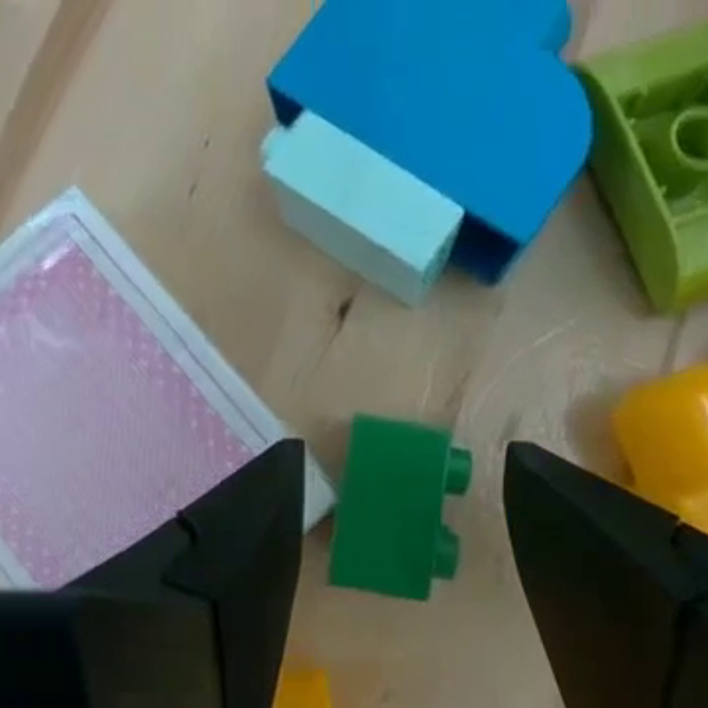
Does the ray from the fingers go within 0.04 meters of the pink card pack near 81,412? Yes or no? no
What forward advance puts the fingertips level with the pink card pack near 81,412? 0.025 meters
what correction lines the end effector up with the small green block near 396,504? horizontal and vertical left: 0.001 meters / down: 0.012 meters
